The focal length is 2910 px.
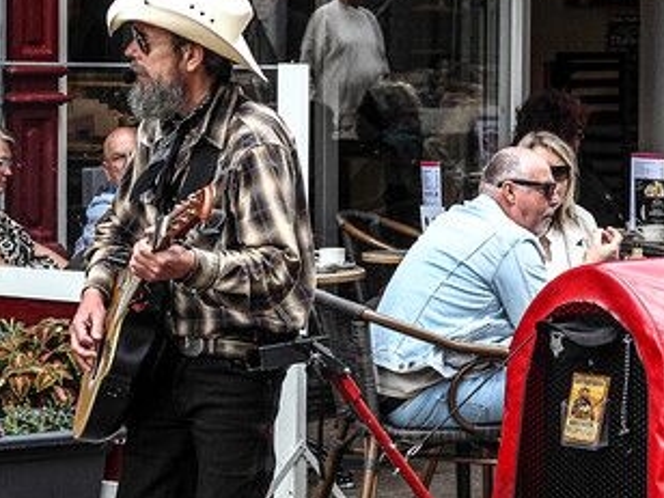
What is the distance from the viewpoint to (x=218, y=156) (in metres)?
6.51

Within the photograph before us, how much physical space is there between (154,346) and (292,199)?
1.48ft

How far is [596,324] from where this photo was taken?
6848 mm

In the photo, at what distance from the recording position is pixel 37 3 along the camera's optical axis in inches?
448

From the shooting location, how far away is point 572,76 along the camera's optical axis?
48.6 ft

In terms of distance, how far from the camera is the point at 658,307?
6709 mm

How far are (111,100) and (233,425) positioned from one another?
4507 mm

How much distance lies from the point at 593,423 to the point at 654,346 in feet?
0.96

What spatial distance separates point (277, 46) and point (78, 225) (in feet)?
6.49

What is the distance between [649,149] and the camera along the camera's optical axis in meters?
14.7

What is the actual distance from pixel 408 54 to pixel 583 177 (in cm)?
107

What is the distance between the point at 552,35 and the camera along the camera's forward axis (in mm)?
14700

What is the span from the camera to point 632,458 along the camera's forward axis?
267 inches

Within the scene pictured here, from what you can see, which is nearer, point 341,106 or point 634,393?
point 634,393

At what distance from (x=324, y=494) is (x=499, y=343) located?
0.85 metres

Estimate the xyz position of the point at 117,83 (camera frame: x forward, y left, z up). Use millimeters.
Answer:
(10735, 791, 612)

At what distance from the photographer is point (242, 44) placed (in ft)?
21.7

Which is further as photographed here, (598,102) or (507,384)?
(598,102)

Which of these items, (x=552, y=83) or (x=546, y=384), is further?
(x=552, y=83)

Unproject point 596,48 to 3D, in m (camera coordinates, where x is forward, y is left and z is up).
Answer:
(14.80, -1.33, 1.01)

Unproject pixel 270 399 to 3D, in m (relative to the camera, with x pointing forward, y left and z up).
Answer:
(6.54, 0.14, -0.34)
